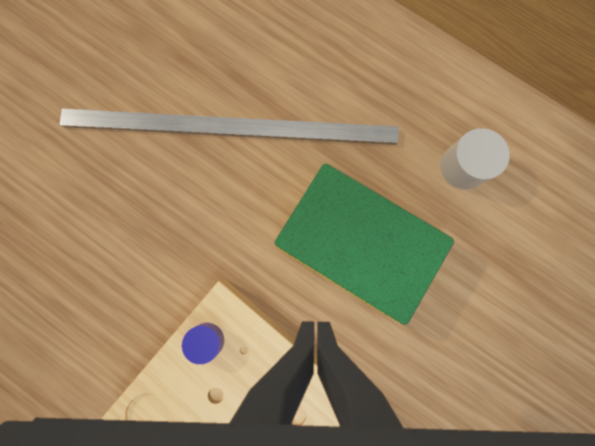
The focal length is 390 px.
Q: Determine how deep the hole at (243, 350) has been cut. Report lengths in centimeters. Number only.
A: 0.3
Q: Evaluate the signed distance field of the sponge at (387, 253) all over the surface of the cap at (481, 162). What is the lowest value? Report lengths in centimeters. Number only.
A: 4.1
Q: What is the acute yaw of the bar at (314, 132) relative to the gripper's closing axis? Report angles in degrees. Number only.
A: 3
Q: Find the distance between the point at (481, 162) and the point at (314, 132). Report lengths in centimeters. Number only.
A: 11.1
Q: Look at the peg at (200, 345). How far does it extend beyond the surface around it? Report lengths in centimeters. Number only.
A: 1.5
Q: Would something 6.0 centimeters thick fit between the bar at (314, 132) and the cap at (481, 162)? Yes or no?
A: No.
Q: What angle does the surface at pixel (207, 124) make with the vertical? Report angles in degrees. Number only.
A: 90
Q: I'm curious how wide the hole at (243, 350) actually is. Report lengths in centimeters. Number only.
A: 0.5
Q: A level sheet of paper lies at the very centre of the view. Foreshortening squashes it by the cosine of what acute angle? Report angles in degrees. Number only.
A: 8
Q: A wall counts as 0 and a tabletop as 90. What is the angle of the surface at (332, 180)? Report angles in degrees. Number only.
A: 90
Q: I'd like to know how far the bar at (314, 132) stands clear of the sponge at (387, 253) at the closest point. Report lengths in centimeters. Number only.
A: 2.5
